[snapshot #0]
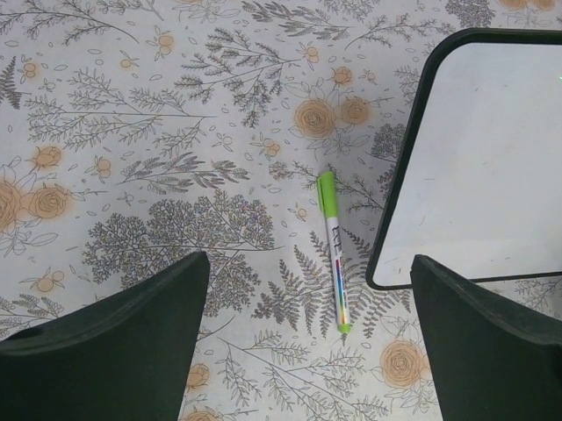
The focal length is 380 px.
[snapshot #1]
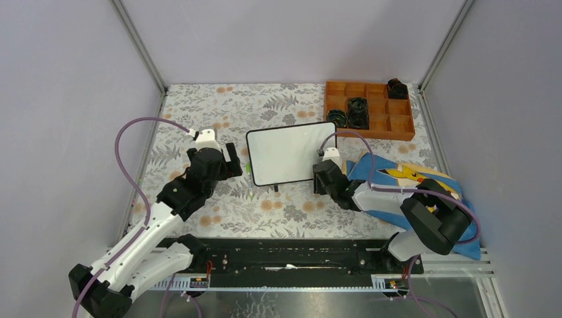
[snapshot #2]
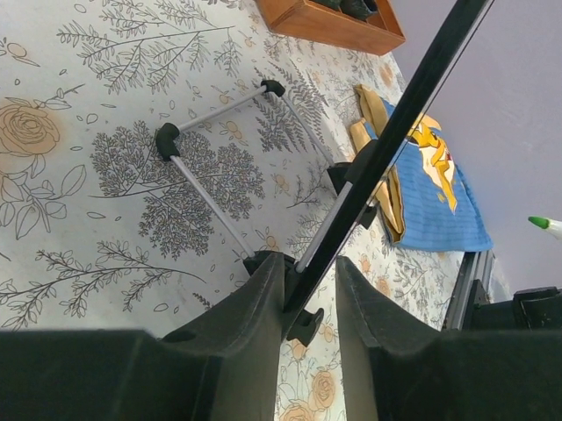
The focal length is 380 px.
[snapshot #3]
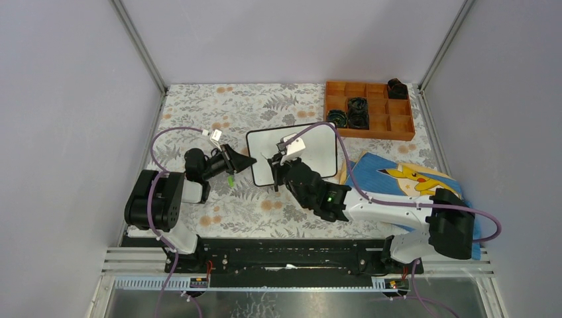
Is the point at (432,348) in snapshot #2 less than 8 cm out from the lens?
Yes.
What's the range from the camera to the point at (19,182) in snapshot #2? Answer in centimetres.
18.3 cm.
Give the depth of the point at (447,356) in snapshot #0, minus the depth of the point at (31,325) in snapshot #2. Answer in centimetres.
-6.3 cm.
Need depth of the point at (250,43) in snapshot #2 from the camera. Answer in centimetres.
36.4 cm.
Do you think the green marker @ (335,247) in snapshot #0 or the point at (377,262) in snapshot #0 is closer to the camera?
The point at (377,262) in snapshot #0.
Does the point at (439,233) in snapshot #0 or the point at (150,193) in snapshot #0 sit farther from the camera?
The point at (150,193) in snapshot #0.
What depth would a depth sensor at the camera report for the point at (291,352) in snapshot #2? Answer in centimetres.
26.9 cm.
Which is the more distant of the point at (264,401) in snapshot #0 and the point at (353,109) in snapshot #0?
The point at (353,109) in snapshot #0.
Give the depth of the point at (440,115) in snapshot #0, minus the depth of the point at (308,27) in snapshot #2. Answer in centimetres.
-23.3 cm.
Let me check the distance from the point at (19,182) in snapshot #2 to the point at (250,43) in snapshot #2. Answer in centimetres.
25.0 cm.
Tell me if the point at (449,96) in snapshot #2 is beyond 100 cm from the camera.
No.
